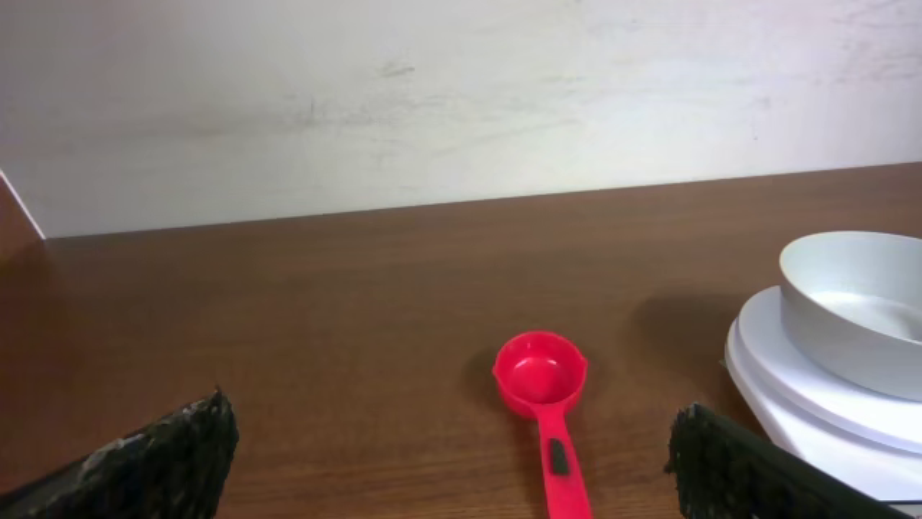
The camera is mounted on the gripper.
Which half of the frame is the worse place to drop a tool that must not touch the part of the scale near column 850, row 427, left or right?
Right.
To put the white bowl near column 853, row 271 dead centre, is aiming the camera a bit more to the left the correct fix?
No.
